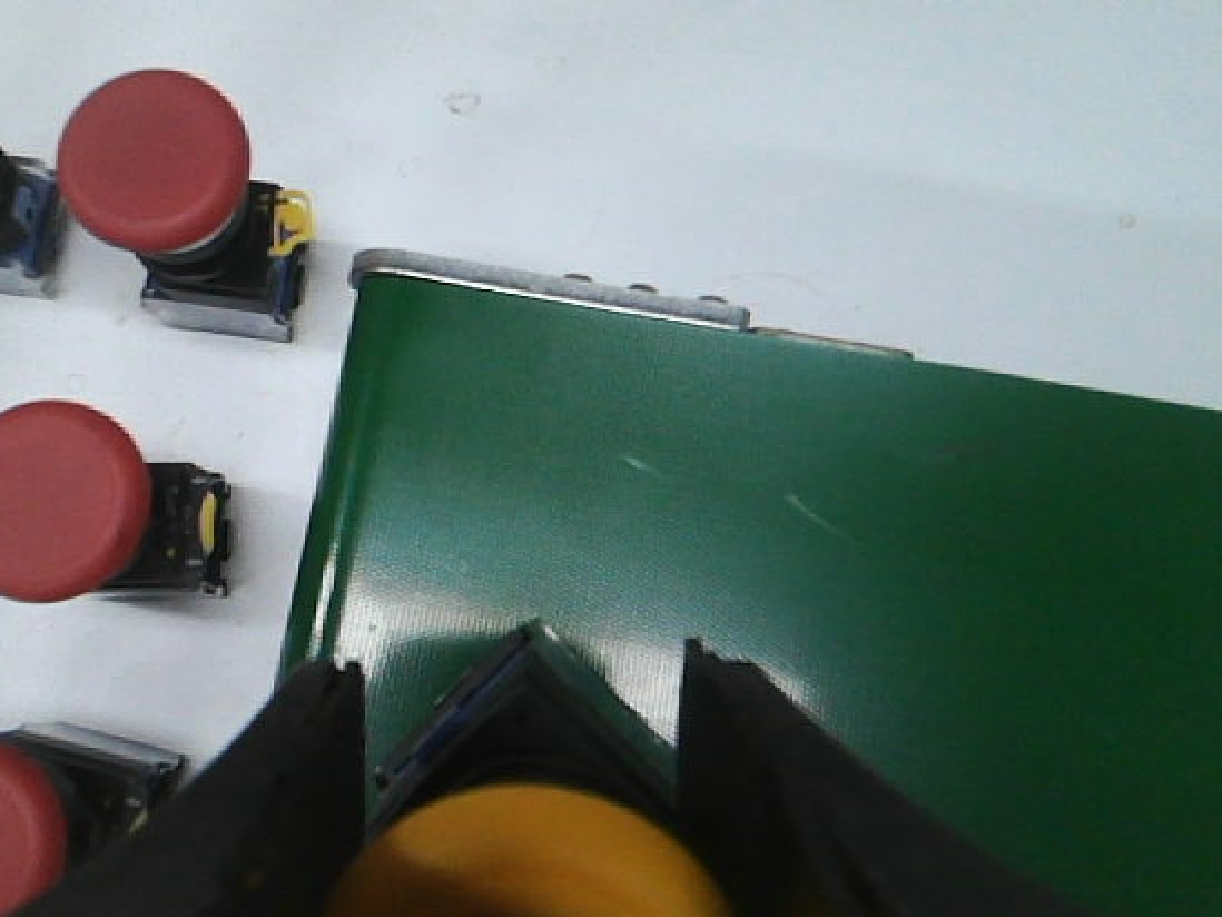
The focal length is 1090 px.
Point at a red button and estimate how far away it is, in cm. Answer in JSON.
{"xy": [152, 156], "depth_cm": 21.6}
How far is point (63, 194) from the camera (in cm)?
21.6
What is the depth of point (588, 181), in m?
0.296
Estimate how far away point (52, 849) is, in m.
0.198
